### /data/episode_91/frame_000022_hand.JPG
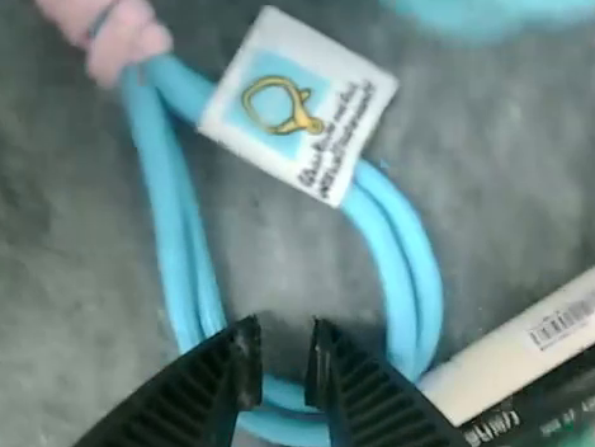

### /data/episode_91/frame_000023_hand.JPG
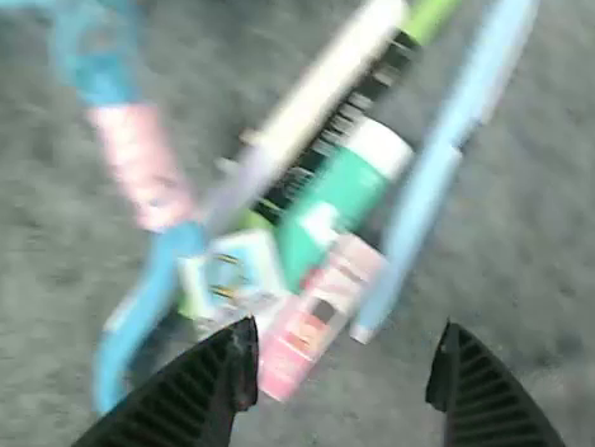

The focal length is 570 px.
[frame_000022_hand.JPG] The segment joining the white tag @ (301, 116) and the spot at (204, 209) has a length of 27 millimetres.
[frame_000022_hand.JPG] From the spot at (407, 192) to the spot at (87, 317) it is 70 millimetres.
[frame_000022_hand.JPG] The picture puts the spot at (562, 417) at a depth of 119 millimetres.
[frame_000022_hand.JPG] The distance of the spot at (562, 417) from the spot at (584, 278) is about 30 millimetres.
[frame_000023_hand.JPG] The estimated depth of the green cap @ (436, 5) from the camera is 190 millimetres.
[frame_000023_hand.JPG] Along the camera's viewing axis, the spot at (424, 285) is 204 millimetres out.
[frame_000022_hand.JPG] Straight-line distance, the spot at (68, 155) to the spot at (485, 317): 91 millimetres.
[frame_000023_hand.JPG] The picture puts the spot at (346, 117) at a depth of 191 millimetres.
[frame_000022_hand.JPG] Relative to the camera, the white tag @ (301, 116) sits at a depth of 109 millimetres.
